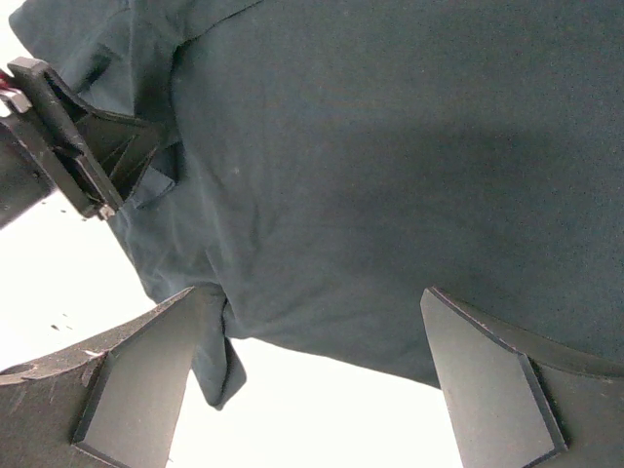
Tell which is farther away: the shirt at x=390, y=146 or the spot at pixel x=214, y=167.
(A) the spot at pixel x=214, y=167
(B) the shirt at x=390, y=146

A

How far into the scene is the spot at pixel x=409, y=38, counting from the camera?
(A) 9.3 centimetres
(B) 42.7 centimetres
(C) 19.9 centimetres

C

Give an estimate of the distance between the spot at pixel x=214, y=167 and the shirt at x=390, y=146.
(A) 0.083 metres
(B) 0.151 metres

B

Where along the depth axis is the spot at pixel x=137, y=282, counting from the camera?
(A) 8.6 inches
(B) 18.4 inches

B

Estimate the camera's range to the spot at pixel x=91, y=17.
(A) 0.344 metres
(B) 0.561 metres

A

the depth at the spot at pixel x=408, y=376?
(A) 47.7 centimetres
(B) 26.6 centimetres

B

